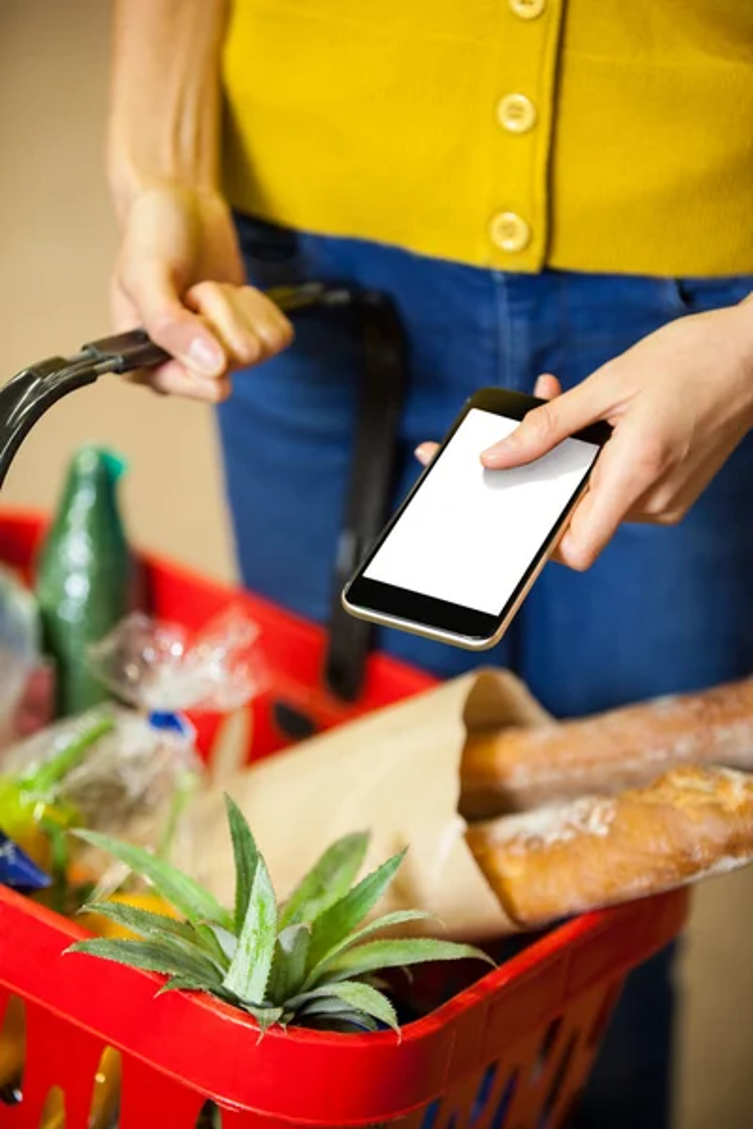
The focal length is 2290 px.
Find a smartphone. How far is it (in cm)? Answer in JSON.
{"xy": [473, 529], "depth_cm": 107.9}
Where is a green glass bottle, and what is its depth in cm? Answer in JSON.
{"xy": [83, 574], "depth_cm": 148.5}
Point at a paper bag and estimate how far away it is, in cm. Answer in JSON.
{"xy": [375, 798], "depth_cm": 124.0}
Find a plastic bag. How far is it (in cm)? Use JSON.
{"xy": [181, 665], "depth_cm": 143.3}
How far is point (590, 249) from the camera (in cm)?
123.5
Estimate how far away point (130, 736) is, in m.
1.402
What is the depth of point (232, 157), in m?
1.337
